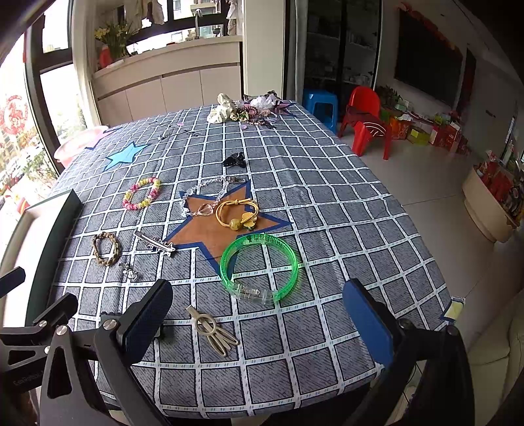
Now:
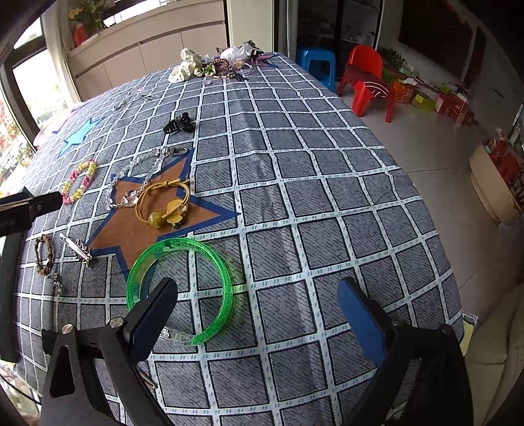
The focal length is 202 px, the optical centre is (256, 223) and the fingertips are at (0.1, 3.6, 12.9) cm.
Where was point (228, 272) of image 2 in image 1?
[294, 255]
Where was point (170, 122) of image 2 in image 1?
[228, 158]
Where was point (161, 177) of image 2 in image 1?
[229, 197]
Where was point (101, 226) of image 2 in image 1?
[179, 228]
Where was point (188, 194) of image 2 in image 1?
[257, 209]
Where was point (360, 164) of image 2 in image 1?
[363, 194]
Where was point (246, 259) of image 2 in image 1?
[301, 249]
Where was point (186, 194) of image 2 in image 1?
[255, 209]
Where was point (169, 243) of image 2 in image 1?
[250, 239]
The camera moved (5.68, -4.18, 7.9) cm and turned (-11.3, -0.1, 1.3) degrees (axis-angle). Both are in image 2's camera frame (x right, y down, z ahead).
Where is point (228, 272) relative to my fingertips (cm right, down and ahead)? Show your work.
Match in image 1: (294, 255)
Lens distortion: small
Without the rotation = (294, 255) rotated by (11.3, 0.1, -1.3) degrees = (294, 214)
Disparity in x = 294 - 228 = 66 px
Pixels from centre = 294 - 256 = 38 px
Depth = (focal length * move right - pixels from centre * move ahead) / disparity = (202 * 5.68 - 38 * 7.9) / 66 = (1147.36 - 300.2) / 66 = 847.16 / 66 = 12.8 cm
Right of the camera = (x - centre x) * depth / focal length = (228 - 256) * 12.8 / 202 = -1.8 cm
Down from the camera = (y - centre y) * depth / focal length = (272 - 223) * 12.8 / 202 = 3.1 cm
Offset = (right, down, depth) - fingertips = (-1.8, 3.1, 12.8) - (0.1, 3.6, 12.9) = (-1.9, -0.5, -0.1) cm
If I closed now, would that point be between the fingertips? yes
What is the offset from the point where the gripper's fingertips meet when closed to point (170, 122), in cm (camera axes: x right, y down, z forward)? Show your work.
Match in image 1: (228, 158)
Lens distortion: too large to triangulate
Depth ~ 20.9 cm
Right of the camera ~ -10.5 cm
Down from the camera ~ -12.4 cm
Offset = (right, down, depth) - fingertips = (-10.5, -12.4, 20.9) - (0.1, 3.6, 12.9) = (-10.6, -16.0, 8.0) cm
If I closed now, would that point be between the fingertips? no
